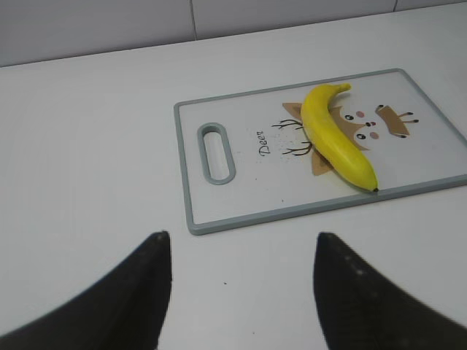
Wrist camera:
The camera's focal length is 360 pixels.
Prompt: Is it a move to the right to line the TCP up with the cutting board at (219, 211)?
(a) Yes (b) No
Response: b

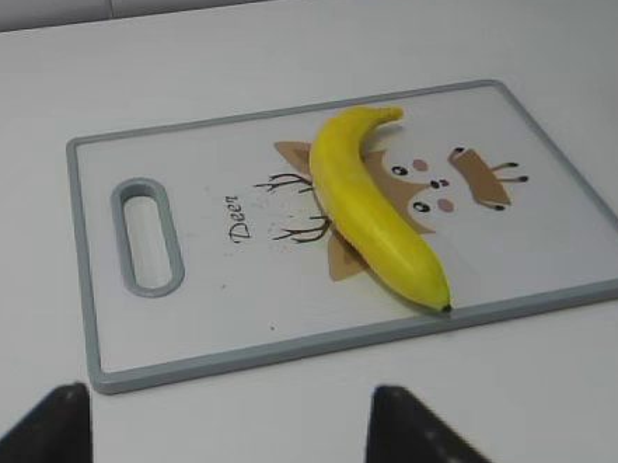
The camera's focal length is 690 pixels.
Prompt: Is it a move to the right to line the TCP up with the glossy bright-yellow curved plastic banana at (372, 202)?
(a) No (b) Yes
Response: b

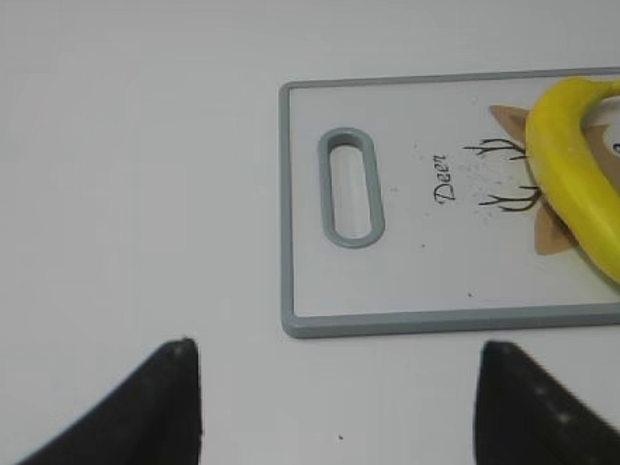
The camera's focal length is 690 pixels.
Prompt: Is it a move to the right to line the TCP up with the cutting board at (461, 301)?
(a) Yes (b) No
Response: a

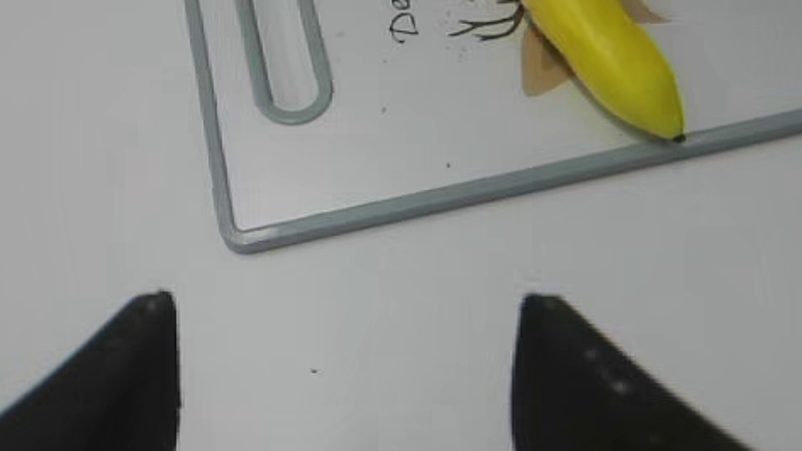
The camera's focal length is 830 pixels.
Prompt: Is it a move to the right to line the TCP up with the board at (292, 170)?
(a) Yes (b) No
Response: b

